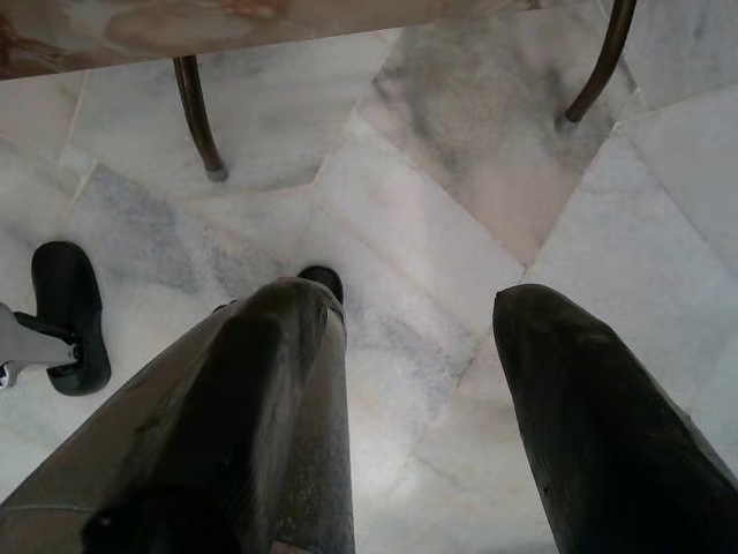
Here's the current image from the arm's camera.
Question: I'd like to know the distance between the surface at (461, 87) and the surface at (444, 317). Measure in centimetres. Answer in a sentence.
Answer: The actual distance between the surface at (461, 87) and the surface at (444, 317) is close to 31.0 cm.

Question: Report the depth value at the surface at (444, 317). Measure in centimetres. Answer in a sentence.
Answer: Along the camera's viewing axis, the surface at (444, 317) is 64.5 cm out.

Question: Answer this for the image: the surface at (461, 87) closer to the camera than the surface at (125, 27)?
Answer: no

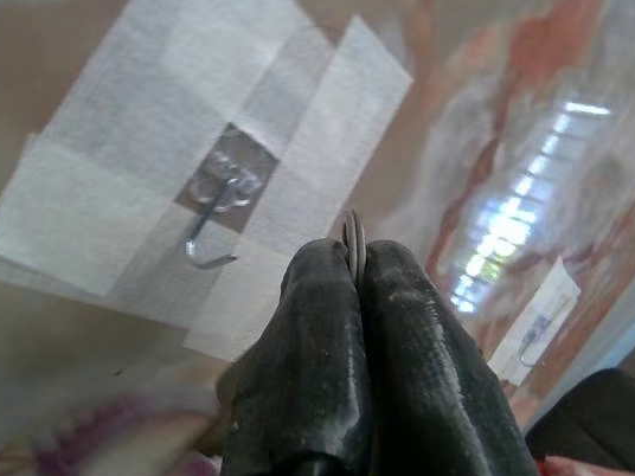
Question: I'd like to know the distance between the surface at (499, 308) and the surface at (55, 240). Measure in centimetres. Answer in a sentence.
Answer: The actual distance between the surface at (499, 308) and the surface at (55, 240) is close to 30.2 cm.

Question: Report the depth value at the surface at (419, 336). Measure in centimetres. Answer in a sentence.
Answer: Along the camera's viewing axis, the surface at (419, 336) is 6.4 cm out.

Question: Answer this for the image: the surface at (110, 132) closer to the camera than the surface at (238, 342)?
Answer: yes

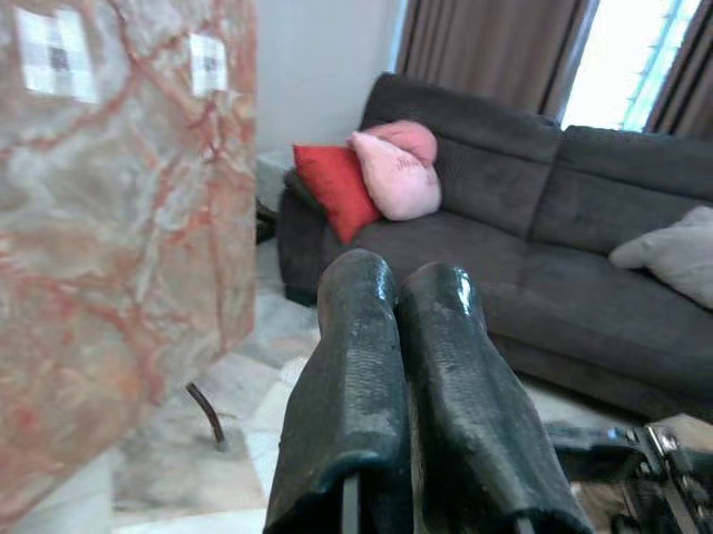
Question: I'd like to know the distance between the surface at (301, 385) and the surface at (156, 376). Measure in centimetres. Answer in a sentence.
Answer: The actual distance between the surface at (301, 385) and the surface at (156, 376) is close to 98.0 cm.

Question: Report the depth value at the surface at (156, 376). Measure in centimetres. Answer in a sentence.
Answer: Along the camera's viewing axis, the surface at (156, 376) is 92.9 cm out.

Question: Answer this for the image: the surface at (301, 385) closer to the camera than the surface at (45, 487)?
Answer: yes

